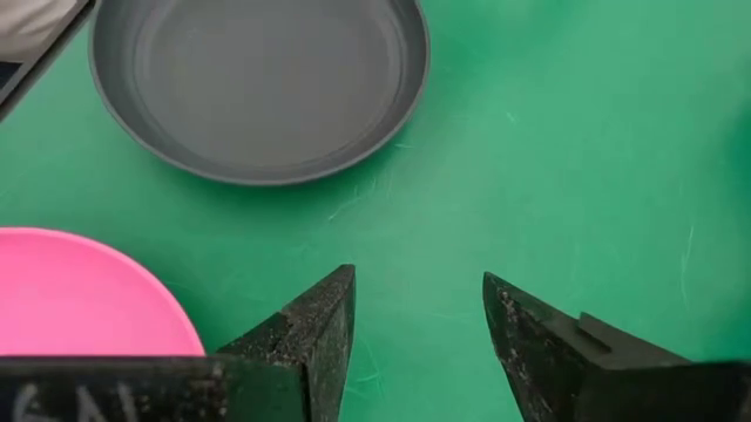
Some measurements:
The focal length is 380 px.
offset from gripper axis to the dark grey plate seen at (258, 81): left by 0.08 meters and up by 0.05 meters
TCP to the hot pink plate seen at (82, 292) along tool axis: 0.06 meters
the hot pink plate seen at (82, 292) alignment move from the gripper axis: left by 0.15 meters and down by 0.05 meters
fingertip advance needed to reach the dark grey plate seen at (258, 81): 0.15 meters
